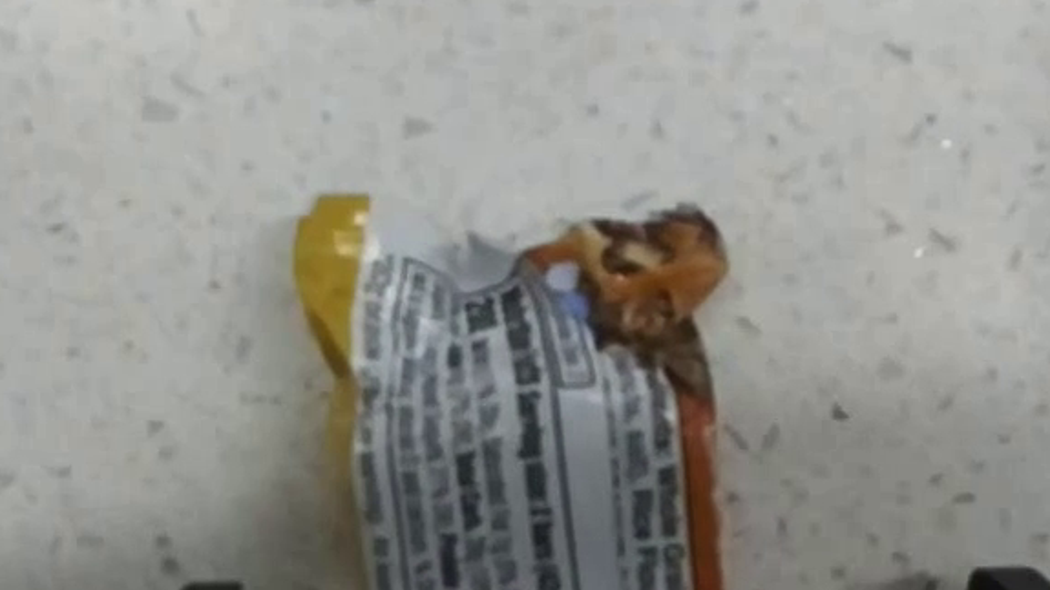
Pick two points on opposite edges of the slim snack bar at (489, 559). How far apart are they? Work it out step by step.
Physical span ≈ 4.1 cm
Edges: (361, 563), (717, 554)
Span in the image = √((717 - 361)² + (563 - 554)²) = 356 px
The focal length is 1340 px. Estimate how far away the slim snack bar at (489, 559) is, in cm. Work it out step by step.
Depth = focal length × physical span / span in the image = 1340 × 4.1 / 356 = 15.4 cm
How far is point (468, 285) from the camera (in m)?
0.16
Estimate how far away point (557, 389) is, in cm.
15.3
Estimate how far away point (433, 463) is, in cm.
15.5
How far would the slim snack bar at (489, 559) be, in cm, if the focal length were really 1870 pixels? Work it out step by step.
Depth = focal length × physical span / span in the image = 1870 × 4.1 / 356 = 21.5 cm
